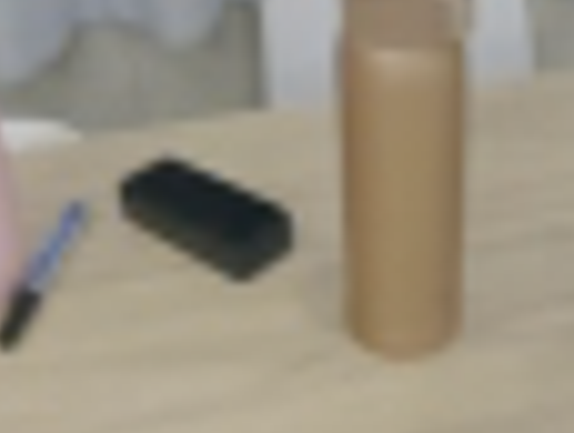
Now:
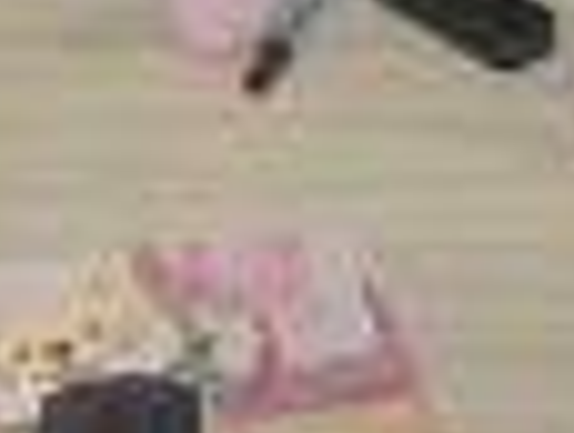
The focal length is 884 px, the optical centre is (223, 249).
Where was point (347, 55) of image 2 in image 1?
[93, 290]
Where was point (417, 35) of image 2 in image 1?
[163, 252]
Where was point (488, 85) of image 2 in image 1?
[226, 298]
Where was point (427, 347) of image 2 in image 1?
out of view
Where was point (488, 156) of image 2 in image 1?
[220, 378]
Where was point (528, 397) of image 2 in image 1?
out of view
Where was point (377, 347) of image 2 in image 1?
out of view
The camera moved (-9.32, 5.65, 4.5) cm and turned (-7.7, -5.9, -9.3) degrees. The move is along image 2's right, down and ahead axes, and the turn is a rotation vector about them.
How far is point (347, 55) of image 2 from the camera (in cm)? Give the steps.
Same point in image 1: (93, 290)
Lens distortion: small
With the camera's turn undone = (93, 290) rotated by (7.7, 5.9, 9.3) degrees = (189, 157)
Disparity in x = 189 - 347 = -158 px
Pixels from centre = 189 - 223 = -34 px
Depth = (focal length * move right - pixels from centre * move ahead) / disparity = (884 * (-9.32) - (-34) * 4.5) / (-158) = (-8238.88 - (-153)) / (-158) = -8085.88 / (-158) = 51.2 cm
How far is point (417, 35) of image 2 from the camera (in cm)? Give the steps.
Same point in image 1: (163, 252)
Lens distortion: too large to triangulate
Depth ~ 53.3 cm
